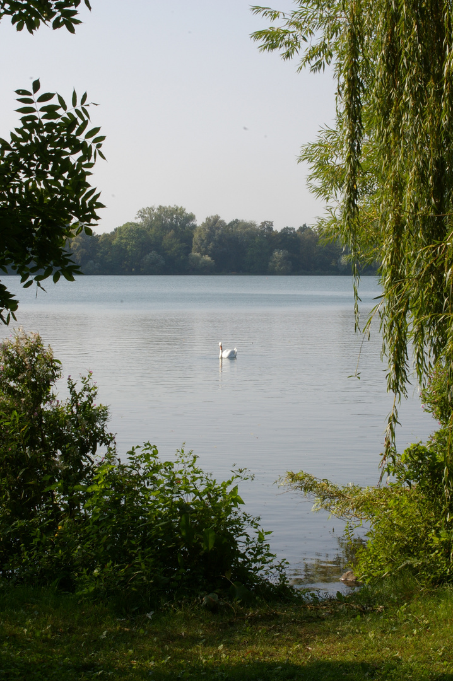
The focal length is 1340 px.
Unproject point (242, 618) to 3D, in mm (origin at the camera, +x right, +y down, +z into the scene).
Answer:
(127, 2187, 10508)

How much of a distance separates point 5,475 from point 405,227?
434 centimetres

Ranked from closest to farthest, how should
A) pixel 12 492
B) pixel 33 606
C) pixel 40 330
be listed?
pixel 33 606, pixel 12 492, pixel 40 330

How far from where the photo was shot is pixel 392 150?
11.7 meters

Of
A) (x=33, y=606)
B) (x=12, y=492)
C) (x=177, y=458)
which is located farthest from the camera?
(x=177, y=458)

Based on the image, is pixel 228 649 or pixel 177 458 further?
pixel 177 458

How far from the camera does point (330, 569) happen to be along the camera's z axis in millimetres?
15523

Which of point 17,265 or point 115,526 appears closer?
point 17,265

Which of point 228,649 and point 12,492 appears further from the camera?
point 12,492

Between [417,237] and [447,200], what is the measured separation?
1.36 feet

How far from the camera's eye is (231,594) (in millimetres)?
11172

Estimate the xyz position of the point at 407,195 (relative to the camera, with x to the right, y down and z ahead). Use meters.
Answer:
(1.53, -1.23, 11.26)

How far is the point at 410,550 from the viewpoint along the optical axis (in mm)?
11961

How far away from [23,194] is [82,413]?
524 centimetres

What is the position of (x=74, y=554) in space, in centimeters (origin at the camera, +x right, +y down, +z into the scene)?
(-125, 176, 1098)

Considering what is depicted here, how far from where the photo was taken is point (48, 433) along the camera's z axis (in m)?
13.0

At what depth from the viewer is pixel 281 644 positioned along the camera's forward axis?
955cm

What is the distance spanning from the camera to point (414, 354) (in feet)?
39.2

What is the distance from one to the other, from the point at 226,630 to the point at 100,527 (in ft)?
5.53

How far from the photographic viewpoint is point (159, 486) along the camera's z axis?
12031 mm

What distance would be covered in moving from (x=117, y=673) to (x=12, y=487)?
4.28 metres

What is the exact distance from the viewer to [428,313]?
11.0 meters

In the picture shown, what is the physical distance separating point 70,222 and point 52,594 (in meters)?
3.46
